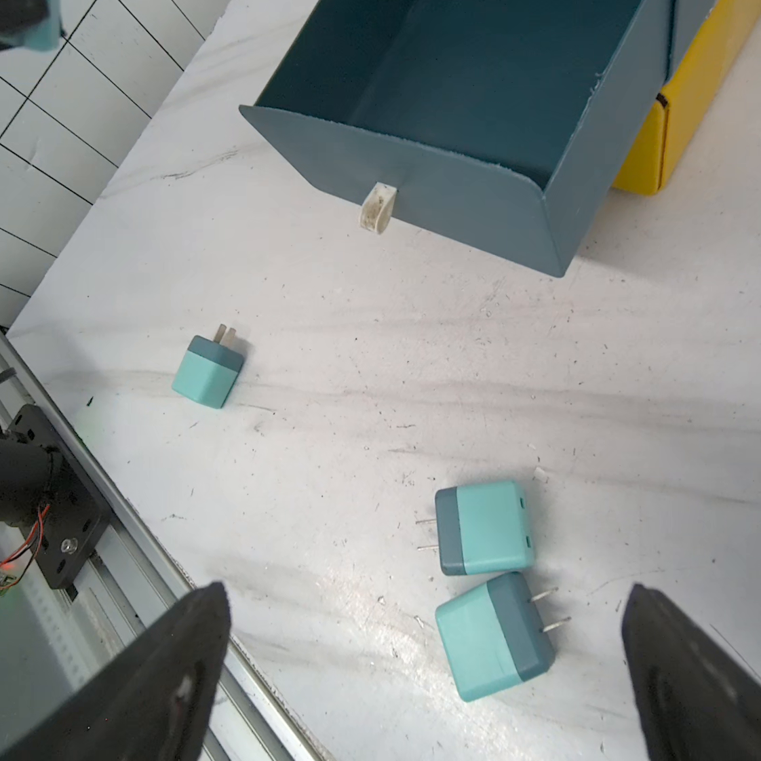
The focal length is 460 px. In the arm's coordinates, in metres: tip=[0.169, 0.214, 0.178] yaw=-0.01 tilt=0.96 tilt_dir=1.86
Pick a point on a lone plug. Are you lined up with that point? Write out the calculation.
Lone plug: pixel (209, 372)
Going straight down, the gripper lands at: (552, 599)
Gap right in the image ≈ -0.243 m
Gap up in the image ≈ 0.143 m
Image right, in the arm's axes = (cos(yaw), sin(yaw)) = (cos(-0.01), sin(-0.01)) = (1.000, -0.010)
Image up, in the arm's axes = (-sin(yaw), cos(yaw)) = (0.010, 1.000)
Move = gap right × image right + gap up × image up = -0.243 × (1.000, -0.010) + 0.143 × (0.010, 1.000) = (-0.242, 0.145) m
Target = tip + move = (0.169, 0.214) + (-0.242, 0.145) = (-0.073, 0.359) m
Distance to move = √((-0.242)² + 0.145²) = 0.282 m
Lined up (within 0.02 m)? 0.282 ≥ 0.02, so no
